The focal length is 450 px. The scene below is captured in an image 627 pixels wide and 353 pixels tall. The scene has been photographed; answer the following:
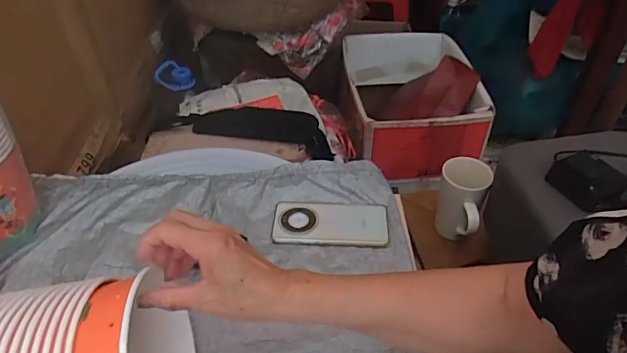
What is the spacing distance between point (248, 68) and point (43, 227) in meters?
0.751

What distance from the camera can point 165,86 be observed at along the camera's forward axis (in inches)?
49.59

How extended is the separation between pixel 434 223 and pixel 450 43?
931mm

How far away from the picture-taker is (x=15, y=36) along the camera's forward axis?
0.822 m

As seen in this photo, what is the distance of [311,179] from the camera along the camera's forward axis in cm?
71.4

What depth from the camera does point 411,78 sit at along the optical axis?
169.0 cm

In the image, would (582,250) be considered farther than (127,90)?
No

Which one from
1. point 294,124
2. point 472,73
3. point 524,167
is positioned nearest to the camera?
point 524,167

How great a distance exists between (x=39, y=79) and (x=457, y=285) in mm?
898

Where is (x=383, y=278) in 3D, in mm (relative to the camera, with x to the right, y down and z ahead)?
(67, 97, 427)

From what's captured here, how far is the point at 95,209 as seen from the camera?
2.154 feet

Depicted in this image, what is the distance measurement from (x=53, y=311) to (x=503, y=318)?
1.255 feet

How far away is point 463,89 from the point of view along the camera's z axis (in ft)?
4.708

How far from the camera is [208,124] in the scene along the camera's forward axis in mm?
1018

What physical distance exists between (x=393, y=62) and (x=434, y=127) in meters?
0.466

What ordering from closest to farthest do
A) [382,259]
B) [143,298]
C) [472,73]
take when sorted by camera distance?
[143,298] → [382,259] → [472,73]

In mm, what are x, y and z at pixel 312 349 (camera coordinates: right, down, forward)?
(-1, 195, 507)

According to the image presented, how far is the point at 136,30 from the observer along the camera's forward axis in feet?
4.257

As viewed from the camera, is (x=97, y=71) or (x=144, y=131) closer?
(x=97, y=71)

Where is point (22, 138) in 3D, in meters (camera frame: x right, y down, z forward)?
(-0.615, -0.081, 0.952)

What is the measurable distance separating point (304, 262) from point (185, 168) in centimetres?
31.7

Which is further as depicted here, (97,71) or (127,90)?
(127,90)

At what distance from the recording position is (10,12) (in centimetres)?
78.1
